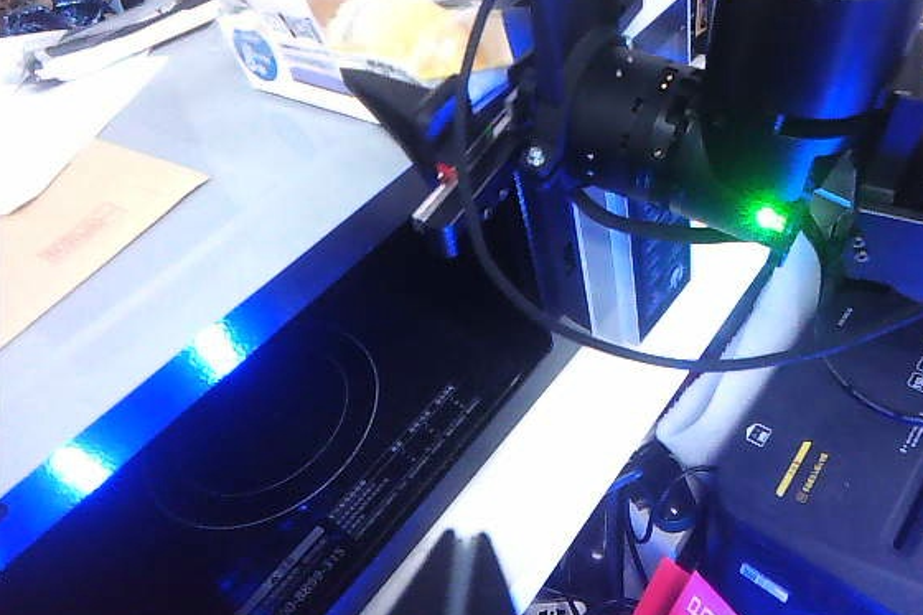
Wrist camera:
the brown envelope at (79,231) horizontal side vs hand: left
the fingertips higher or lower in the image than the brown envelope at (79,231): lower
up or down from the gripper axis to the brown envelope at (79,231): down
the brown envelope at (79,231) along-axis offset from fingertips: 8.6 in
